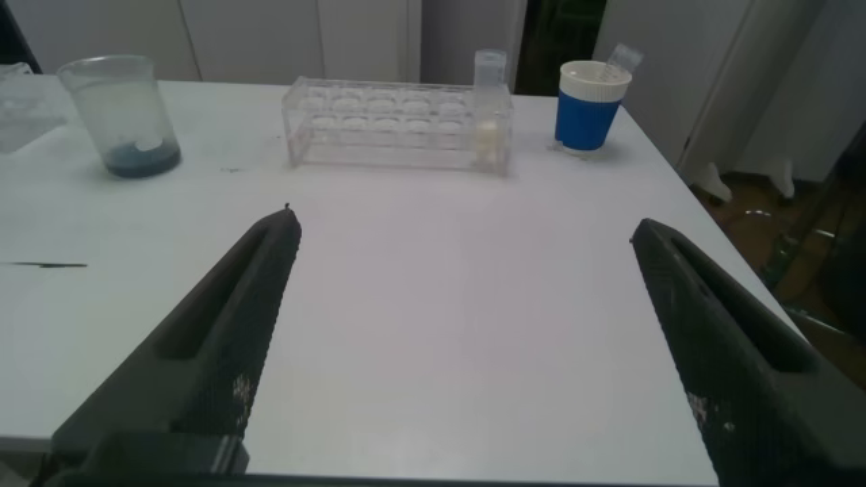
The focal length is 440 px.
### How long is the blue-banded paper cup in reality? (Unit: millimetres)
about 102 mm

### Find the true width of the blue-banded paper cup. (Unit: millimetres)
about 65 mm

